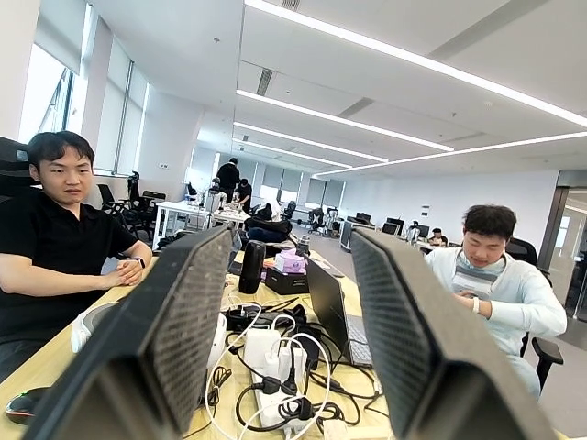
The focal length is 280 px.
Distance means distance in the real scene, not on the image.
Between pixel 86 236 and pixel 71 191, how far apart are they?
0.182 metres

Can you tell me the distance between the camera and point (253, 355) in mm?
604

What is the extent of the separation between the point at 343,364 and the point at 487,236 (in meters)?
0.805

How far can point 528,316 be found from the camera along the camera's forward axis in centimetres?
103.8

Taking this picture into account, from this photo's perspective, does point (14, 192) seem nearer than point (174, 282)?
No

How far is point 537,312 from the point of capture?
103.1 cm

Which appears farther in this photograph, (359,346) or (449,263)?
(449,263)

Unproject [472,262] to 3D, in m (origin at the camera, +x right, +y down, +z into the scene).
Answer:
(0.804, 0.155, 1.235)

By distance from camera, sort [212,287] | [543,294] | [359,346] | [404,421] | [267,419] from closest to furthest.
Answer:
[404,421] < [212,287] < [267,419] < [359,346] < [543,294]

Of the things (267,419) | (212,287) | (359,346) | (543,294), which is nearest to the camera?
(212,287)

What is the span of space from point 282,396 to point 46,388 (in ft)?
1.366

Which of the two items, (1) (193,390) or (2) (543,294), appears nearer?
(1) (193,390)

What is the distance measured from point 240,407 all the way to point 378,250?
1.918 feet

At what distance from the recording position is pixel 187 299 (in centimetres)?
6.5

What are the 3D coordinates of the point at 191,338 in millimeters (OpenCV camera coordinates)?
(-24, 27, 68)

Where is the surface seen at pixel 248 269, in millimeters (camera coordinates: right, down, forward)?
(-179, 172, 1130)

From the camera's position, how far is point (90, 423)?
45mm

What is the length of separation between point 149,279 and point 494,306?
4.494ft

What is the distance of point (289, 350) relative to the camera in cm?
60.6

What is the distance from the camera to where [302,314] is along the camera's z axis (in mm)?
924

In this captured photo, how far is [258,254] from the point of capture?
3.718 ft

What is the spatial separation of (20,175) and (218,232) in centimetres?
121.1

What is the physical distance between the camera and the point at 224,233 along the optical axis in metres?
0.091
